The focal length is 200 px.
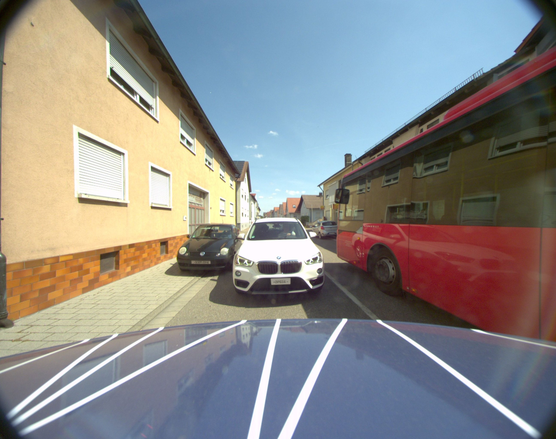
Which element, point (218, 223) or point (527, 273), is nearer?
point (527, 273)

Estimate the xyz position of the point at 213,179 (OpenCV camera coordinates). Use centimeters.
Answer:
(-454, -294, 1349)

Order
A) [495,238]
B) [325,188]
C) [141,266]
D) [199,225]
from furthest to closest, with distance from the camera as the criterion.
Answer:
[325,188] → [199,225] → [141,266] → [495,238]

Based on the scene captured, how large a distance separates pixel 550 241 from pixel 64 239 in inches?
263

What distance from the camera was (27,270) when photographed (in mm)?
3099

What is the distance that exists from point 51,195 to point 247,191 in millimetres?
31741

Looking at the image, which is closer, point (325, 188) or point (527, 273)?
point (527, 273)

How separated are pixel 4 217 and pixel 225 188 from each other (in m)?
14.8

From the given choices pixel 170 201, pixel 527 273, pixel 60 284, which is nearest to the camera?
pixel 527 273

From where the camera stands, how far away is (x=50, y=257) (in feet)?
11.3

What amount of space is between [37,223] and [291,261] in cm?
433

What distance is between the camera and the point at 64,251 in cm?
367

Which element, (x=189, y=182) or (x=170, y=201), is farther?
(x=189, y=182)

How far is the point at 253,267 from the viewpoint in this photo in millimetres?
3447

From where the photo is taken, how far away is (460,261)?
234 centimetres

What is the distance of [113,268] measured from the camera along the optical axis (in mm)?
4791

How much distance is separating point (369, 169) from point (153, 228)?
6764 millimetres

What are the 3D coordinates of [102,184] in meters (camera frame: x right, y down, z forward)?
(-4.17, -0.88, 4.61)

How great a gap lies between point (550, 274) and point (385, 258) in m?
2.61

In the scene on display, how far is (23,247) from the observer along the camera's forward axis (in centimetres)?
306

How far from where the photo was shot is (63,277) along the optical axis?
3591 millimetres

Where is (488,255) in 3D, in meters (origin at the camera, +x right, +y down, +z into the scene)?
(2.19, 0.35, 2.05)

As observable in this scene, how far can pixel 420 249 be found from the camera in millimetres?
2908
